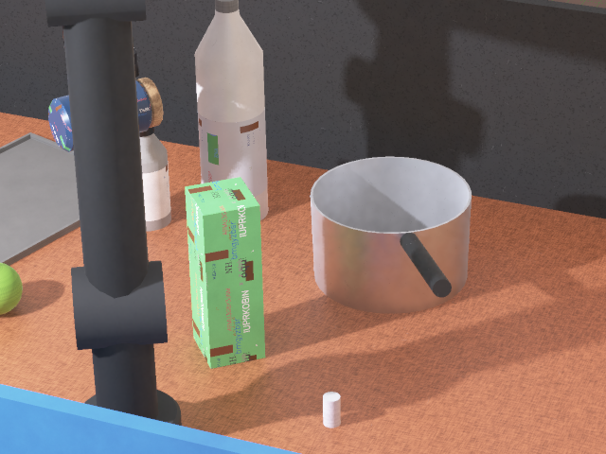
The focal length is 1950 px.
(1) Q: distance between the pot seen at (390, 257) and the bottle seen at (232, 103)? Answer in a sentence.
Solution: I get 0.31 metres.
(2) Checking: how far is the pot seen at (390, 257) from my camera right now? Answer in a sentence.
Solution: It's roughly 2.35 metres from the lens.
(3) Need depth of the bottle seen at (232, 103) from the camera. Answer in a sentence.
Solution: The camera is 2.50 metres from the bottle seen at (232, 103).
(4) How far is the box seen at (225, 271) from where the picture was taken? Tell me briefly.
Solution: 2.24 metres from the camera.
